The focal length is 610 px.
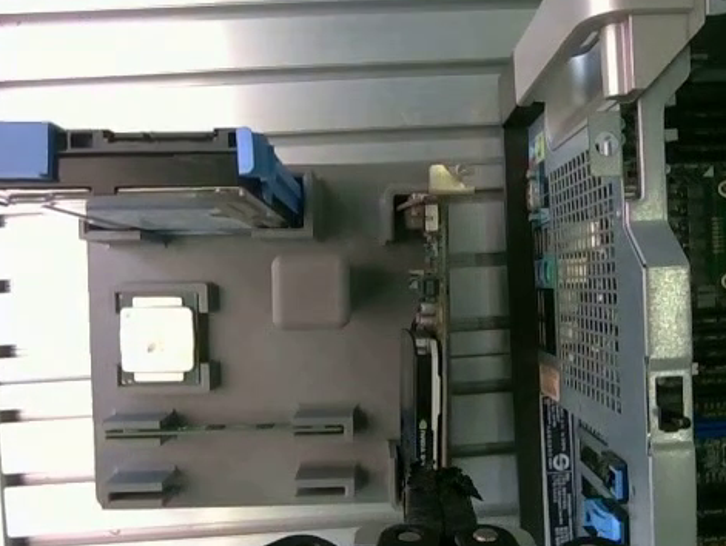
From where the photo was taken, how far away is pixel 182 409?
37.4cm

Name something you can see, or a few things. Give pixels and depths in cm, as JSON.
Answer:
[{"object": "gpu", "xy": [423, 375], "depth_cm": 29.4}, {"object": "holder", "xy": [250, 375], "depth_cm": 37.3}]

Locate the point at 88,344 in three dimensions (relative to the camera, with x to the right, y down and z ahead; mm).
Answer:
(-168, 44, 383)

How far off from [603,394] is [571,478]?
126mm

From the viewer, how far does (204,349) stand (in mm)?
369

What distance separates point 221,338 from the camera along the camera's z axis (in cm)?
37.3

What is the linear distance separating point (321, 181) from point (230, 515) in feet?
0.704

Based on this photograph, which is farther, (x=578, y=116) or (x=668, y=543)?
(x=578, y=116)

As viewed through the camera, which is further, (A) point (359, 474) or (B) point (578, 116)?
(A) point (359, 474)

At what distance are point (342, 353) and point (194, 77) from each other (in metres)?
0.192

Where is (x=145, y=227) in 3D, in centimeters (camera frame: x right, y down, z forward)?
(-11.4, -2.4, 33.1)

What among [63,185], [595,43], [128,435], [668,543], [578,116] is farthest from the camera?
[128,435]

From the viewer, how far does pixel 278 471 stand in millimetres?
370

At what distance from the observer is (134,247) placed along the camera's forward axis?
14.78 inches

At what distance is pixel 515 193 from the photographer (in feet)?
1.170

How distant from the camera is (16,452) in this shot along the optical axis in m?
0.384

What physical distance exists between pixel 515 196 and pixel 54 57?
0.962 ft

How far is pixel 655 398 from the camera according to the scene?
0.672ft
